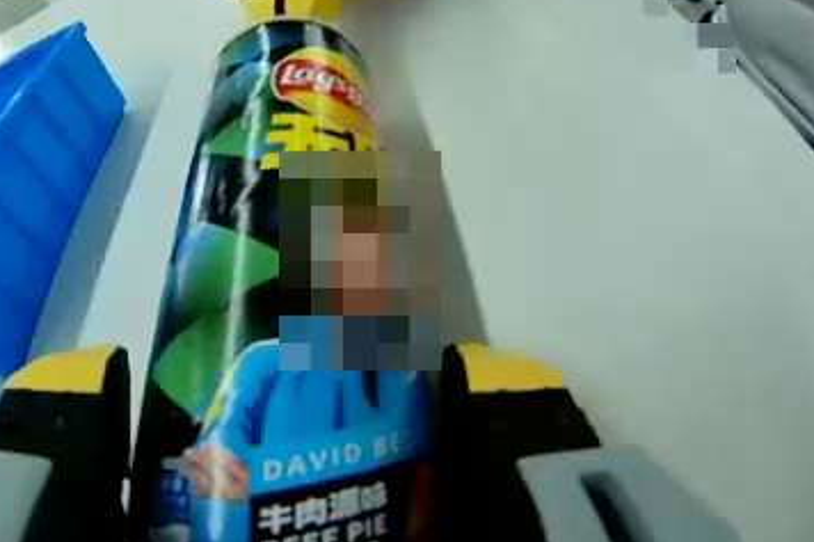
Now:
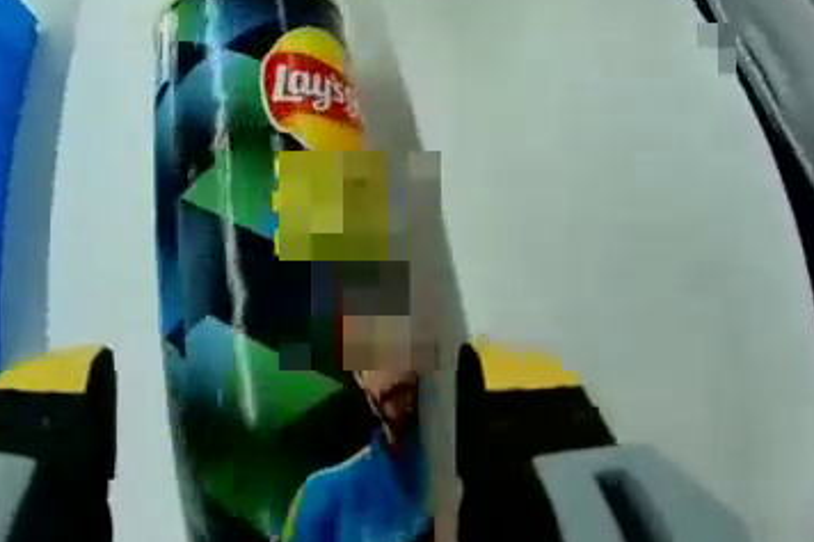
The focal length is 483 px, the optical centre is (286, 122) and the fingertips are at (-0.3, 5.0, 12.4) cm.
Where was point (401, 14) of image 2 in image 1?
[427, 77]
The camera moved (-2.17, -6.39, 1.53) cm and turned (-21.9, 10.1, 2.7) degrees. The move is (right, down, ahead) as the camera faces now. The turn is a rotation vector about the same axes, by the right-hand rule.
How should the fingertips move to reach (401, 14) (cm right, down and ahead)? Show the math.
In image 1: (427, 77)
Lens distortion: small
Without the rotation = (427, 77) rotated by (21.9, -10.1, -2.7) degrees = (341, -127)
Parallax in y = -127 − 14 = -141 px
Pixels from centre = -127 − 122 = -249 px
Depth = (focal length × move down − pixels from centre × move ahead) / parallax = (483 × (-6.39) − (-249) × 1.53) / (-141) = (-3086.37 − (-380.97)) / (-141) = -2705.4 / (-141) = 19.2 cm
Right of the camera ≈ 4.7 cm
Down from the camera ≈ -4.4 cm
Offset = (right, down, depth) − fingertips = (4.7, -4.4, 19.2) − (-0.3, 5.0, 12.4) = (5.0, -9.4, 6.8) cm
If I closed now, would that point be between the fingertips? no
